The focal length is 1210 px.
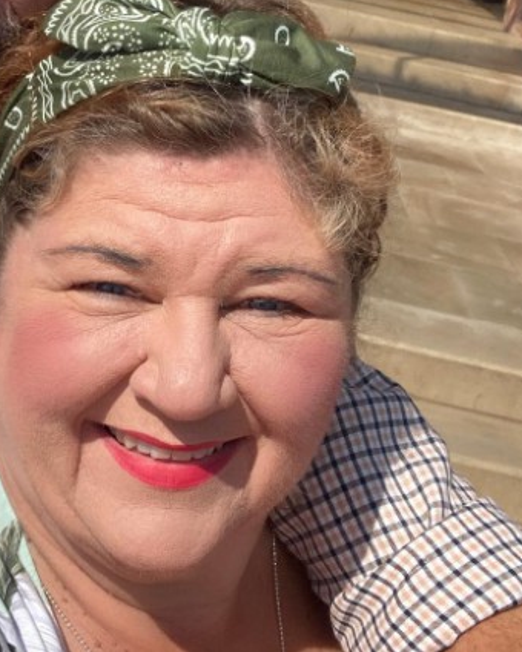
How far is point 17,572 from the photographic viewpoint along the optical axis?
154 cm

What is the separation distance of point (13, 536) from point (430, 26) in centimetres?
677

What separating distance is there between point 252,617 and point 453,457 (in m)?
2.69

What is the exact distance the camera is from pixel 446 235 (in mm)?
5739

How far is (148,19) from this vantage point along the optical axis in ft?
4.76

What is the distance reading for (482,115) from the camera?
7501 mm

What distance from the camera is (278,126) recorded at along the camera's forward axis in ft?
4.91

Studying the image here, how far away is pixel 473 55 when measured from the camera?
777 cm

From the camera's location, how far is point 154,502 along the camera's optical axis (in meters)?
1.46

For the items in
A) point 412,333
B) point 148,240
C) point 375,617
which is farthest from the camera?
point 412,333

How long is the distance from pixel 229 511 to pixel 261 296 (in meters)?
0.26

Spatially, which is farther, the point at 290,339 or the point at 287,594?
the point at 287,594

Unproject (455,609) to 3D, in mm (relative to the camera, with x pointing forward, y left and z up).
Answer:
(1656, -250, -366)

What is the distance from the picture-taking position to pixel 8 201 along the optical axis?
1.51 m

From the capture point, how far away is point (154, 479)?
1449 millimetres

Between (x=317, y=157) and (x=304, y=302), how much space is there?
0.61ft

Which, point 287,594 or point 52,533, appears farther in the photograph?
point 287,594

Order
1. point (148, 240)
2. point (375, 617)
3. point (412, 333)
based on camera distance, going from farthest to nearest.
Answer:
point (412, 333), point (375, 617), point (148, 240)

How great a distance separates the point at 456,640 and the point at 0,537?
602 millimetres

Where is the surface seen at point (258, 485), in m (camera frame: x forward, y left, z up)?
(1.51, 0.00, -0.19)

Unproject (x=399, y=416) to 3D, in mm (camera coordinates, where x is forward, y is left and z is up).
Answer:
(1822, -201, -130)

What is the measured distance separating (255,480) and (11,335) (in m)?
0.35

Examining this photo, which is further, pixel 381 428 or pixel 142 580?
pixel 381 428
